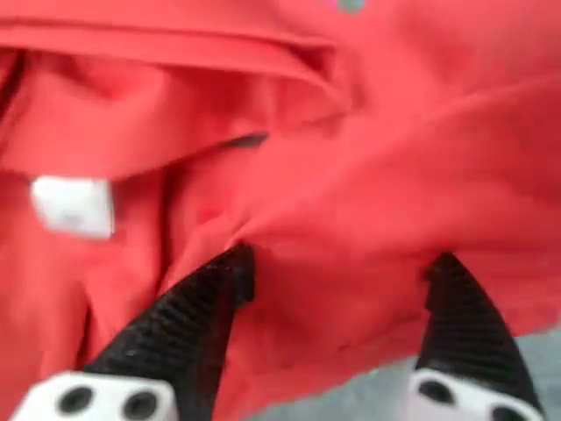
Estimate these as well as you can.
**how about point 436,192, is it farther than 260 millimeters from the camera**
no

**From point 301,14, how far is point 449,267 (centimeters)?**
~8.4 centimeters

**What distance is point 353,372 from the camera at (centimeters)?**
~14.4 centimeters

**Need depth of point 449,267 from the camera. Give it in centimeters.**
~11.8 centimeters

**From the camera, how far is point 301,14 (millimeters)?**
~111 millimeters

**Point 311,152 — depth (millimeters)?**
~122 millimeters

